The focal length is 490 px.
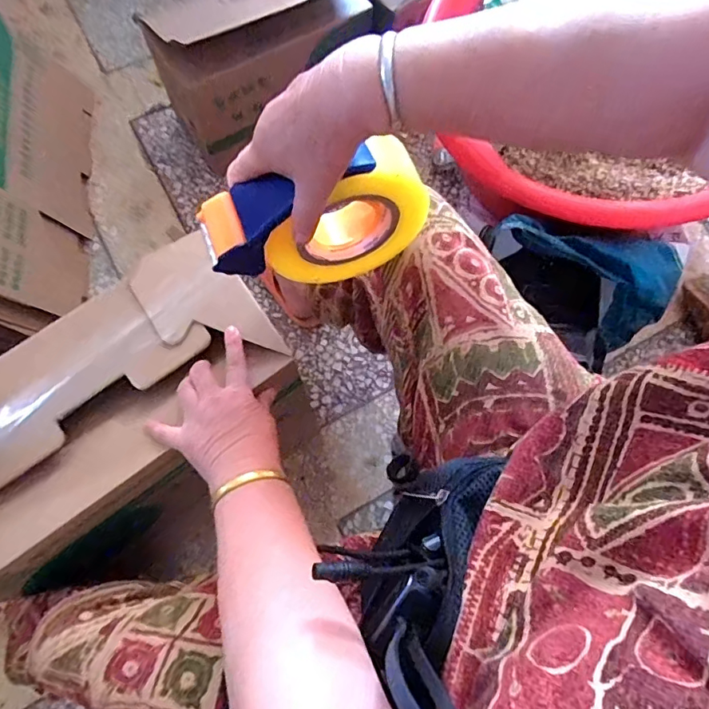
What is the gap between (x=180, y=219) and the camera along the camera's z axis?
100.6 centimetres

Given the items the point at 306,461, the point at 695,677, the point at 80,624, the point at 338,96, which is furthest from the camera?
the point at 306,461

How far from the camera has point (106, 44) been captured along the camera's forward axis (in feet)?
3.829

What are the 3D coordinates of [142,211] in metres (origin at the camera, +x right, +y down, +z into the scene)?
(-0.435, -0.292, 1.004)

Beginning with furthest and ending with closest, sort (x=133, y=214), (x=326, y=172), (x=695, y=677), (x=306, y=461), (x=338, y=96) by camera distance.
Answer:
(x=133, y=214)
(x=306, y=461)
(x=326, y=172)
(x=338, y=96)
(x=695, y=677)

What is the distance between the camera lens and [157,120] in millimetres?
1082

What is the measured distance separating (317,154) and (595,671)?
0.314 m

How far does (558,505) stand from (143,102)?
1195 mm

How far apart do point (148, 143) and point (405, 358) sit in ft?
2.907

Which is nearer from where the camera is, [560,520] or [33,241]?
[560,520]

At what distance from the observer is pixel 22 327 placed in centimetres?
81.4

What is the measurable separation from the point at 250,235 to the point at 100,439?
0.820ft

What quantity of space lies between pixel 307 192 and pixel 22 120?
2.826 ft

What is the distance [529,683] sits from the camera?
0.218m

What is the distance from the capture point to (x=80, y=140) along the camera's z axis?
1025 mm

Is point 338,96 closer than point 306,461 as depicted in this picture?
Yes

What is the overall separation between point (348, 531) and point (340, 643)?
55.5 centimetres

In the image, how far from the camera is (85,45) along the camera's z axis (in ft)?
3.806

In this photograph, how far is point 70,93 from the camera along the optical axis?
3.458 ft

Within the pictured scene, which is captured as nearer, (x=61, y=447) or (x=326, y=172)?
(x=326, y=172)

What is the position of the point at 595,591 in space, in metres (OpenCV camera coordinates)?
(0.123, 0.121, 0.250)

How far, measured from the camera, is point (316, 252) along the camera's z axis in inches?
17.73

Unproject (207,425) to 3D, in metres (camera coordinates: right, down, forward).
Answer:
(-0.129, 0.062, 0.432)
